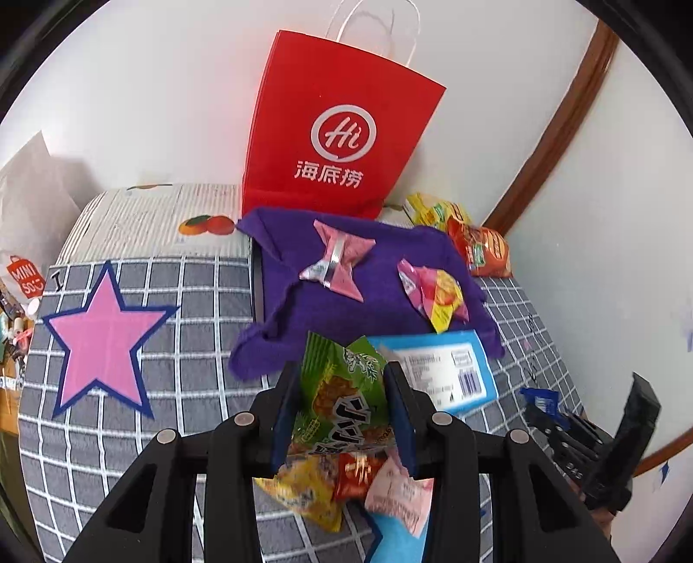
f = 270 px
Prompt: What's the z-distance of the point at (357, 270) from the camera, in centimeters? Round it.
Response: 36 centimeters

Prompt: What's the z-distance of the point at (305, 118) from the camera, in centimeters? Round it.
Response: 26 centimeters

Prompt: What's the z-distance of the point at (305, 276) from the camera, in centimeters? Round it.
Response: 31 centimeters

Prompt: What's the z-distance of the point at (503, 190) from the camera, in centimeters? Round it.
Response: 62 centimeters

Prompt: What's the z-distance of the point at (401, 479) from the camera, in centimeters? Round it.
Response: 19 centimeters

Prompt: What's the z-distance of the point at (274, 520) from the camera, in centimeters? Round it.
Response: 16 centimeters

